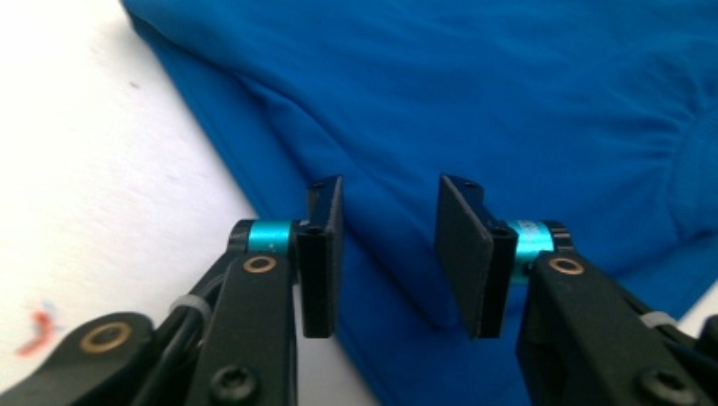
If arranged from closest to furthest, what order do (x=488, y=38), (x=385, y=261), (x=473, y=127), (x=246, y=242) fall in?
(x=246, y=242) < (x=385, y=261) < (x=473, y=127) < (x=488, y=38)

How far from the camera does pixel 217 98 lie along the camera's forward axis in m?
0.14

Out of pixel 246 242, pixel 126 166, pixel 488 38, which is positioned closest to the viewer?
pixel 246 242

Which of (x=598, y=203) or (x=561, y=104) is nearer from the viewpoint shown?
(x=598, y=203)

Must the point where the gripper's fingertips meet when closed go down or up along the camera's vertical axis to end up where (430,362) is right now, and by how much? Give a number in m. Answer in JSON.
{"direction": "down", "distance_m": 0.040}

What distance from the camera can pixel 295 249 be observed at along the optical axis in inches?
3.17

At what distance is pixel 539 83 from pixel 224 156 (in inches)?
5.58

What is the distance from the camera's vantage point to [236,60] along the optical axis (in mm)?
138

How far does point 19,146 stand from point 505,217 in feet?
0.56

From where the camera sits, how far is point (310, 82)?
143 millimetres

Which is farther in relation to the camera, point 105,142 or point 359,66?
point 359,66

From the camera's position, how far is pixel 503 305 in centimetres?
8.0

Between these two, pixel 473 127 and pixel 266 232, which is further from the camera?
pixel 473 127

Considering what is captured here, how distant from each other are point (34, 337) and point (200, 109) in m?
0.09

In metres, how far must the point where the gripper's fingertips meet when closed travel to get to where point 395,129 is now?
0.04

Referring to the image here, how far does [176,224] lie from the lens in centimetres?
12.0

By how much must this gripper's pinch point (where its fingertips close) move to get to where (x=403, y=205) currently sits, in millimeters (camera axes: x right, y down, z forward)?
(5, -1, 8)

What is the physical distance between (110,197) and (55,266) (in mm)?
26

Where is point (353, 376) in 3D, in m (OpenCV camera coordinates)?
(-0.002, 0.051, 0.108)

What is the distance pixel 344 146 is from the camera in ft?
0.42

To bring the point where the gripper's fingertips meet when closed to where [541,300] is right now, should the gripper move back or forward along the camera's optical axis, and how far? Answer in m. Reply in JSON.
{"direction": "back", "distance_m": 0.044}

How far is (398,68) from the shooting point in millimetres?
160

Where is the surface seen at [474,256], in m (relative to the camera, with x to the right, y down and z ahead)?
(0.026, 0.012, 0.081)

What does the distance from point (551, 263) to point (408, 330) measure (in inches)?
1.69

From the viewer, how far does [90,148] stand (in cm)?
13.1

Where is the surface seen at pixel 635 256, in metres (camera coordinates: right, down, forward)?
(0.094, 0.018, 0.124)

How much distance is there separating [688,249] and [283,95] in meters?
0.16
